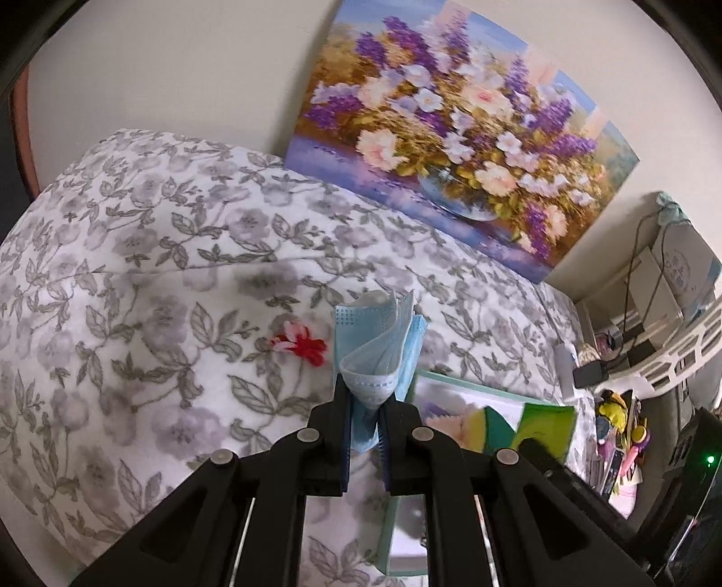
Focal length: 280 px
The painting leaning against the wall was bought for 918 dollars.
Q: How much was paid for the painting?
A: The painting cost 918 dollars.
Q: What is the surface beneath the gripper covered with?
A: A white fabric with grey flowers and leaves
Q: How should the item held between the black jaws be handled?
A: Grip it gently so the thin, soft material doesn't tear or get crushed.
Q: Compute the depth of pixel (188, 241) in camera coordinates.
A: 307mm
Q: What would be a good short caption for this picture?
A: Robot gripper picking up a face mask
Q: i need the depth for pixel (178, 363)
A: 237mm
Q: From the camera's point of view, is the folded light-blue face mask located at (381, 343) more than 76mm away? True or false?
A: true
